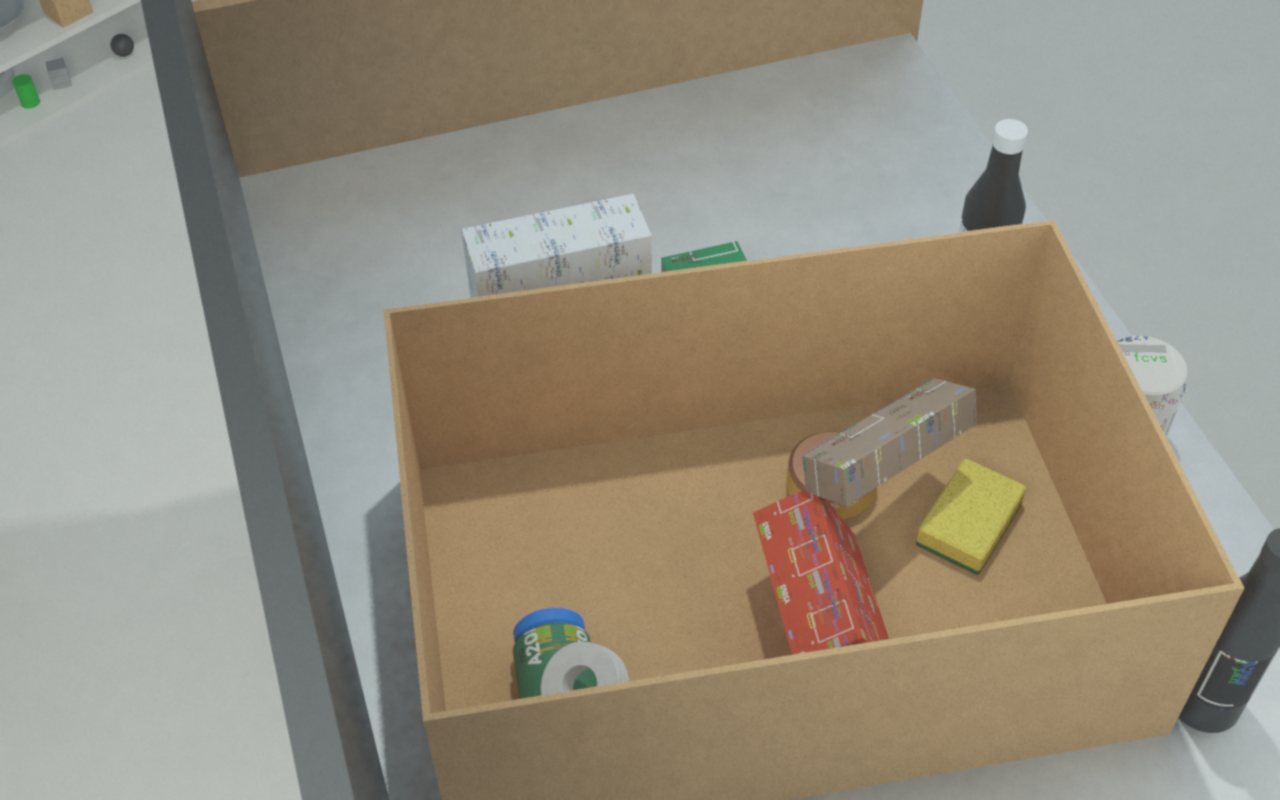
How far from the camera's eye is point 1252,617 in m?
1.186

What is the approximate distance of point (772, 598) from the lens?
54.69 inches

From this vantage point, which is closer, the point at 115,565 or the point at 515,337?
the point at 515,337

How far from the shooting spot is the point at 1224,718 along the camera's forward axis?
1.282 meters

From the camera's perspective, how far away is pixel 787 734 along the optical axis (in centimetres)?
118.0

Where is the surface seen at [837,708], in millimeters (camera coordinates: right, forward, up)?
(148, 1162, -231)

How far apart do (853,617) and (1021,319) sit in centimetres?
39.3

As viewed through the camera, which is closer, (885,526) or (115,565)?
(885,526)

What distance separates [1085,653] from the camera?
3.826 feet

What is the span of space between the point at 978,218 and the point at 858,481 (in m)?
0.357

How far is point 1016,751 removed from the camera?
4.177 feet

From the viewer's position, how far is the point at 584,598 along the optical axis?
1.391 meters

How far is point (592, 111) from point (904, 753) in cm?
90.7

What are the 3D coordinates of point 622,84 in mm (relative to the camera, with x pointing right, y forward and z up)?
(-21, 1848, 376)

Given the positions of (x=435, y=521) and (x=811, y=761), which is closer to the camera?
(x=811, y=761)

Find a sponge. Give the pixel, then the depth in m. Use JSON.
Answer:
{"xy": [971, 516], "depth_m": 1.412}

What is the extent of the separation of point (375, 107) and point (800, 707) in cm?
92.6

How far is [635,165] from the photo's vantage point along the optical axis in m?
1.776
